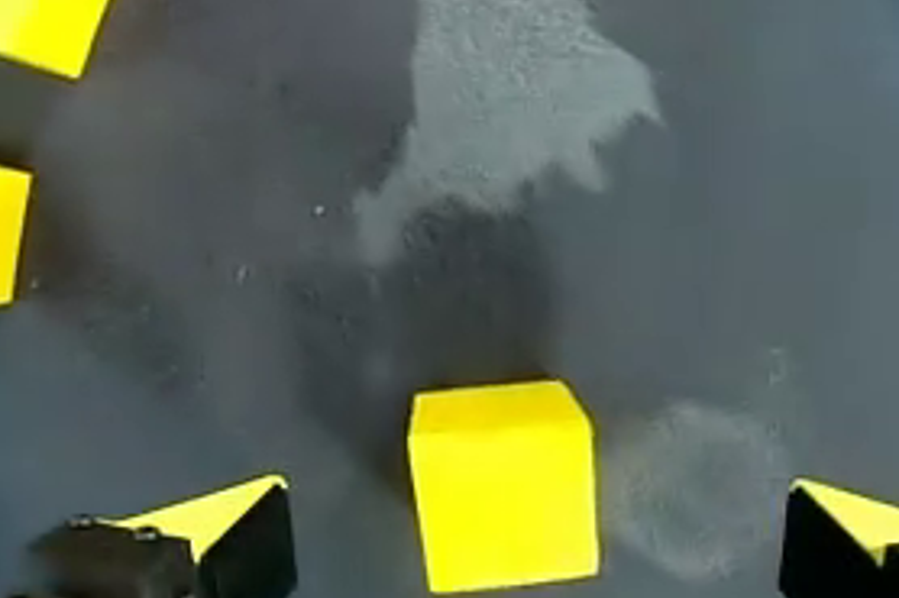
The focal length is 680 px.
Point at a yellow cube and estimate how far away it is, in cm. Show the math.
Pixel: (499, 454)
Edges: (416, 495), (593, 477)
Apparent size = √((593 - 416)² + (495 - 477)²) = 178 px
True size ≈ 2.9 cm
Distance from the camera = focal length · true size / apparent size = 680 · 2.9 / 178 = 11.1 cm
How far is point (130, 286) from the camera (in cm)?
12.7
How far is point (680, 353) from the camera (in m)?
0.14
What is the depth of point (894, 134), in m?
0.15
